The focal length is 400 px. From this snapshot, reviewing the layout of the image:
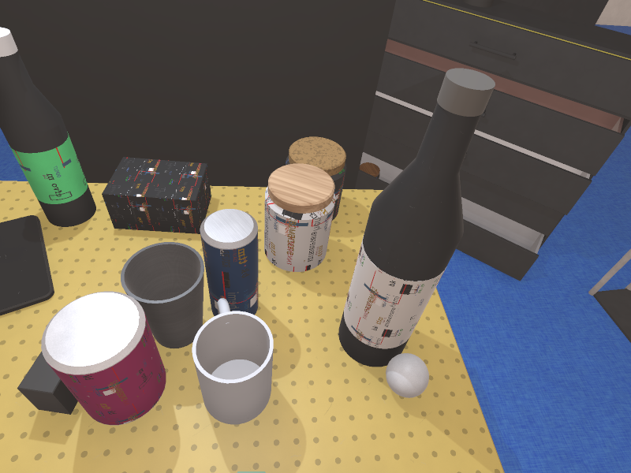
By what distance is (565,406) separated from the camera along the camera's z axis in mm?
1065

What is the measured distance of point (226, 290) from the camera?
1.302 ft

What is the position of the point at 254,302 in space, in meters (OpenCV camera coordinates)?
(-0.067, 0.072, 0.436)

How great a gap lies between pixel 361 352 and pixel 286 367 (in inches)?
3.16

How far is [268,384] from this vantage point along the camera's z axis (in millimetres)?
361

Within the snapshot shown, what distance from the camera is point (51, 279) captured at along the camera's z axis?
1.516 ft

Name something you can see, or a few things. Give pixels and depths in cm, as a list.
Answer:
- box [158, 195]: 49.5 cm
- bottle [413, 229]: 29.2 cm
- jar [298, 217]: 43.8 cm
- cup [166, 281]: 42.1 cm

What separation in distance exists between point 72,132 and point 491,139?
125.4cm

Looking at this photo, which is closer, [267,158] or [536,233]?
[267,158]

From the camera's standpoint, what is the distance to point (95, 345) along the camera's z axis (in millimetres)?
299

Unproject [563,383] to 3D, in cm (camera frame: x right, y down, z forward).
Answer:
(69.2, 41.1, 111.1)

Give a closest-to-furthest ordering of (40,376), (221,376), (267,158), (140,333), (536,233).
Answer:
1. (140,333)
2. (40,376)
3. (221,376)
4. (267,158)
5. (536,233)

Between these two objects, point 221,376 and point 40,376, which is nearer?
point 40,376

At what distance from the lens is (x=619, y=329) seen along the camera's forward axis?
4.148 feet

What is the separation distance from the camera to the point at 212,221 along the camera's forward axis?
0.37 m

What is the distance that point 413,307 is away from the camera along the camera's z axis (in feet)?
1.16

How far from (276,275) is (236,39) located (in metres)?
0.49

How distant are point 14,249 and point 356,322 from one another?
0.42 metres
